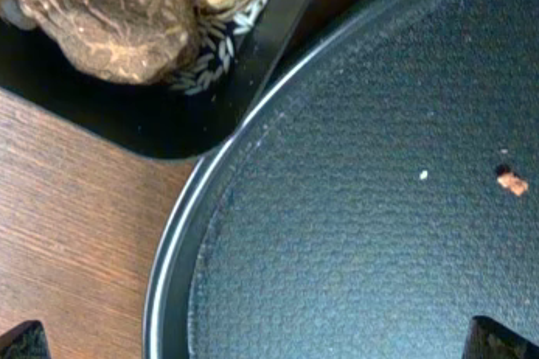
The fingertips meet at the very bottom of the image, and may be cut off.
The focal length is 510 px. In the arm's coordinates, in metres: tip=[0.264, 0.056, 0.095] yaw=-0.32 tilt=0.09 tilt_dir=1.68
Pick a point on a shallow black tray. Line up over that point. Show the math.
Shallow black tray: at (275, 27)
Spot straight below the gripper: (265, 163)
Gap right in the picture ≈ 0.004 m
Gap up in the picture ≈ 0.050 m
Picture right, in the arm's axes = (cos(yaw), sin(yaw)) = (cos(-0.32), sin(-0.32)) = (0.949, -0.315)
Picture up, in the arm's axes = (-sin(yaw), cos(yaw)) = (0.315, 0.949)
Move = gap right × picture right + gap up × picture up = 0.004 × (0.949, -0.315) + 0.050 × (0.315, 0.949) = (0.020, 0.046) m
Target = tip + move = (0.264, 0.056) + (0.020, 0.046) = (0.284, 0.102) m
Length of the move = √(0.020² + 0.046²) = 0.050 m
Lined up already (within 0.02 m)? 0.050 ≥ 0.02, so no
